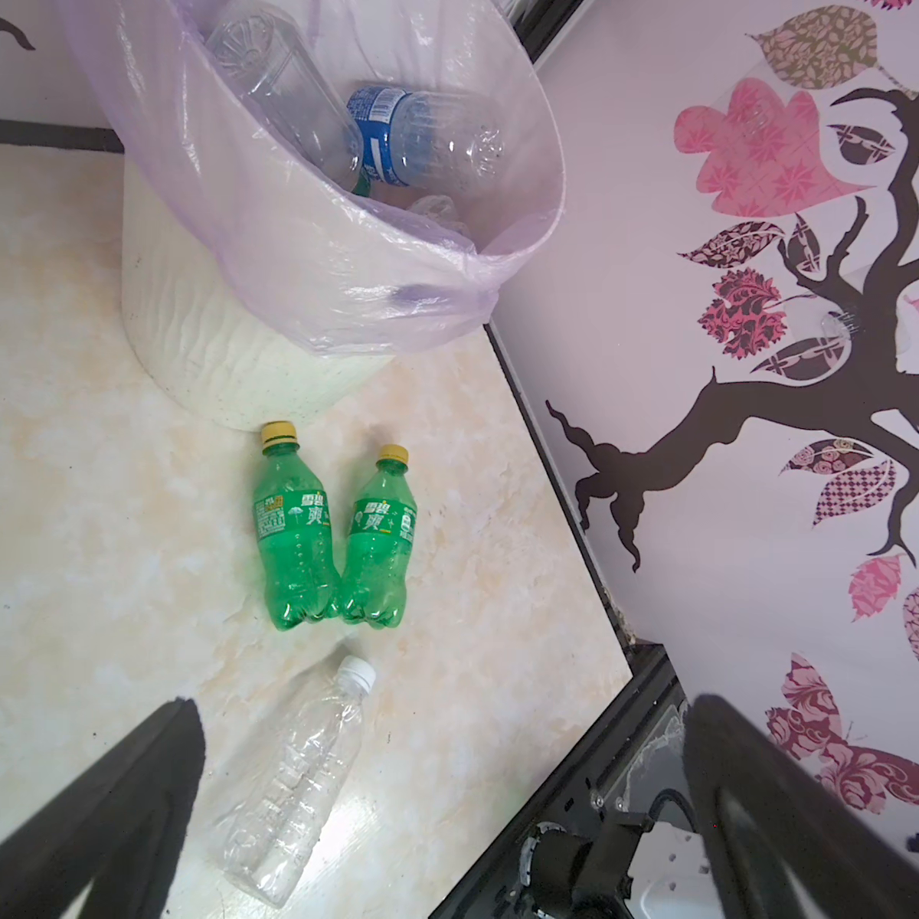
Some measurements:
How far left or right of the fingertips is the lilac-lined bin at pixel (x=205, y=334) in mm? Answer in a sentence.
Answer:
The sideways correction needed to align the end effector with the lilac-lined bin at pixel (x=205, y=334) is 152 millimeters to the left.
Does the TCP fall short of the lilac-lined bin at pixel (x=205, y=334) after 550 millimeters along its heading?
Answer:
No.
